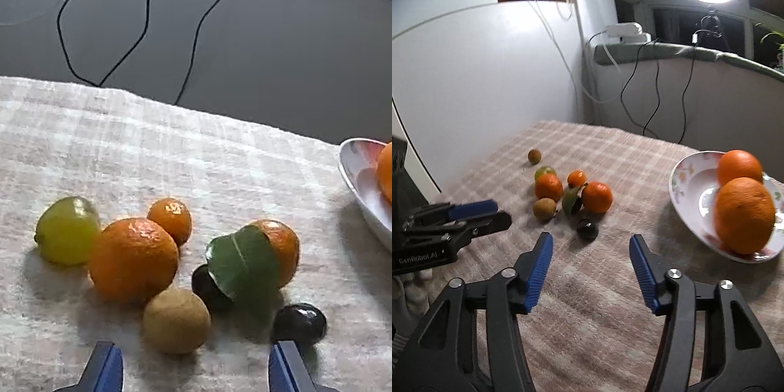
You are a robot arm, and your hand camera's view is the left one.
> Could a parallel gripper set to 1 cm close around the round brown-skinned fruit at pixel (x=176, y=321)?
nope
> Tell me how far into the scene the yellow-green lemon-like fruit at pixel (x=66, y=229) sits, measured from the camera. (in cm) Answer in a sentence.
The camera is separated from the yellow-green lemon-like fruit at pixel (x=66, y=229) by 18.8 cm.
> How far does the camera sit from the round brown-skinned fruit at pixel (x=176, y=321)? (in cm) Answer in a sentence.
The picture puts the round brown-skinned fruit at pixel (x=176, y=321) at a depth of 16.8 cm.
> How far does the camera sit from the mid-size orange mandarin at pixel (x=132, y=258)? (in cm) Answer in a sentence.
In this image, the depth of the mid-size orange mandarin at pixel (x=132, y=258) is roughly 17.5 cm.
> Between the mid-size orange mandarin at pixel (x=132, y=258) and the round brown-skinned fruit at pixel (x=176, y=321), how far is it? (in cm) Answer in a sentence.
Between the round brown-skinned fruit at pixel (x=176, y=321) and the mid-size orange mandarin at pixel (x=132, y=258), the distance is 3.2 cm.
